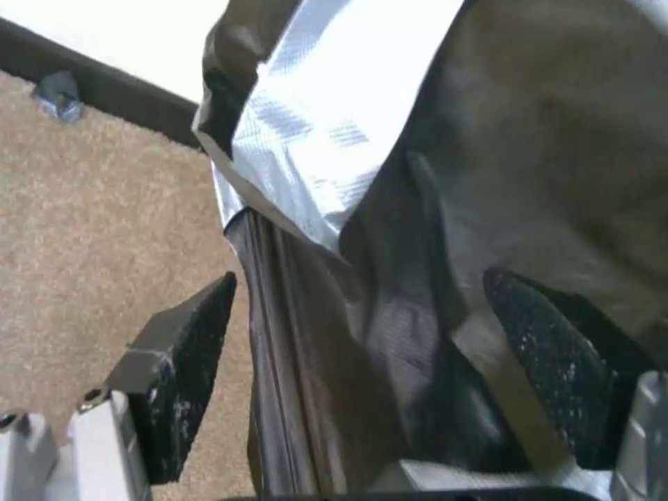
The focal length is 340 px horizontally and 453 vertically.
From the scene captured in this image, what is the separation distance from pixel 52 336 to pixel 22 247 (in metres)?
0.08

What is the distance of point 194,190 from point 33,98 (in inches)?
7.29

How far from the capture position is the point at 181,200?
1.330 feet

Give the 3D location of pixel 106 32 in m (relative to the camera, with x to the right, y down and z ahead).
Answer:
(-0.246, -0.183, 0.359)

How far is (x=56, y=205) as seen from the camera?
0.35m

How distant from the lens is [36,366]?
0.30 meters

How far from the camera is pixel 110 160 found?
38.6cm

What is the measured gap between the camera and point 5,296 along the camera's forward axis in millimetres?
311

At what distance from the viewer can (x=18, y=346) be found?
0.30m

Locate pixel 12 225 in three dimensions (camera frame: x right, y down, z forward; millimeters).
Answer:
(-319, -25, 330)

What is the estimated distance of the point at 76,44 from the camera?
36.1 cm

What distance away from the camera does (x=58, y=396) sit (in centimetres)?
30.3

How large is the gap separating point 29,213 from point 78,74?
0.416 feet

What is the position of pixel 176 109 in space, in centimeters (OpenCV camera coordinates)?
(-18.7, -13.2, 39.8)

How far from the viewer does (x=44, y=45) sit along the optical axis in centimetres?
35.5

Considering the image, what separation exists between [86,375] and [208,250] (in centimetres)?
15.0

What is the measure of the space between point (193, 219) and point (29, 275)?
157 mm

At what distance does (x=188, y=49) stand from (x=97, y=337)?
245 mm
